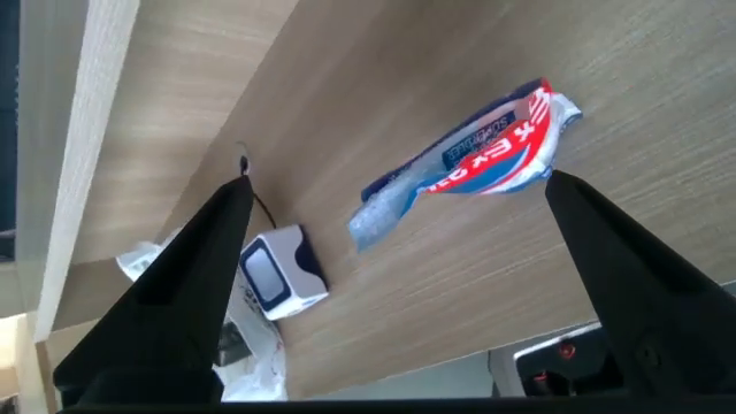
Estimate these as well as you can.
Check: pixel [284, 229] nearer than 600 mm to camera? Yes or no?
yes
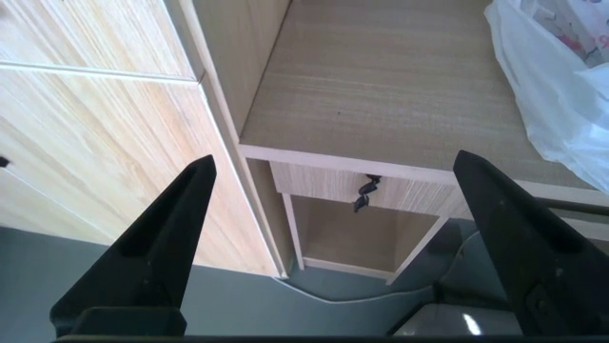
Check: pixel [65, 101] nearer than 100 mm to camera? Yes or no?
no
